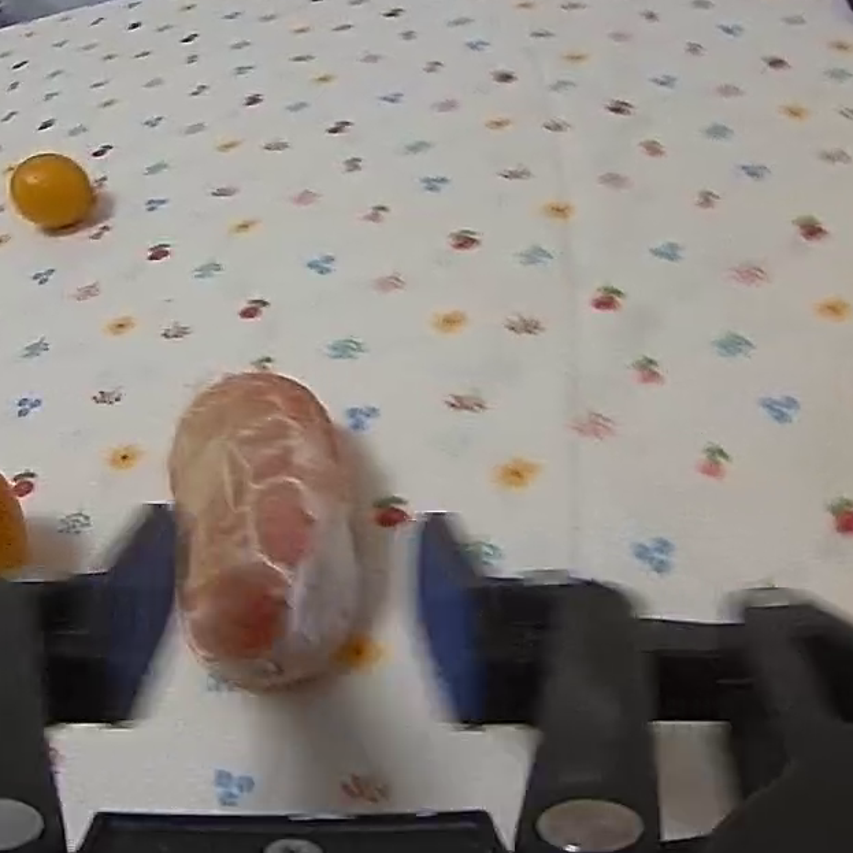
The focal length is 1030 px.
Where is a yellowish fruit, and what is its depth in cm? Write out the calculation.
Pixel: (54, 195)
Edges: (22, 162), (80, 220)
Span in the image = sqrt((80 - 22)^2 + (220 - 162)^2) = 82 px
Real span: about 2.6 cm
Depth = focal length * real span / span in the image = 1030 * 2.6 / 82 = 32.7 cm
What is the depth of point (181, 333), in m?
0.260
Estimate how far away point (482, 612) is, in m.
0.097
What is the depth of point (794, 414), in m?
0.184
